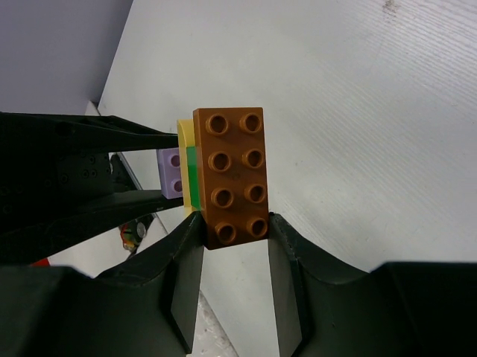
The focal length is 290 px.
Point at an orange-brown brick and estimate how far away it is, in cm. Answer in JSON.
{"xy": [229, 133], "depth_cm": 12.9}
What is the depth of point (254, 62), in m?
0.381
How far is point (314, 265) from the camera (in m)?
0.079
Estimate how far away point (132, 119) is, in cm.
59.1
